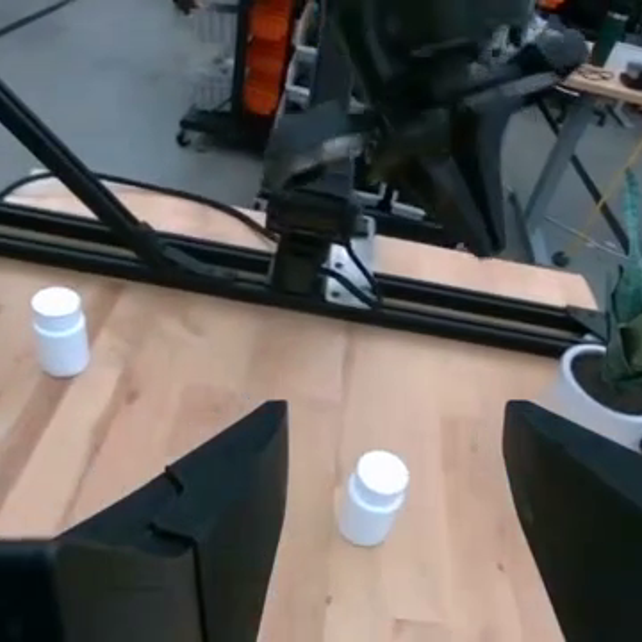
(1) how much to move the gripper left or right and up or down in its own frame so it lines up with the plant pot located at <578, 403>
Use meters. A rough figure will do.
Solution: Right by 0.20 m, down by 0.19 m
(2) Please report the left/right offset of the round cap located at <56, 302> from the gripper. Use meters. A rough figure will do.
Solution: Left by 0.24 m
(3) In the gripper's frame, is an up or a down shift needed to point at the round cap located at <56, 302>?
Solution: Down
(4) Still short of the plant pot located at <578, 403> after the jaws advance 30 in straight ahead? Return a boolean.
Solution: False
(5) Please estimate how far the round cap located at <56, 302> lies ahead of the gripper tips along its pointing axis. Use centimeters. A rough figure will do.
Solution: 35 cm
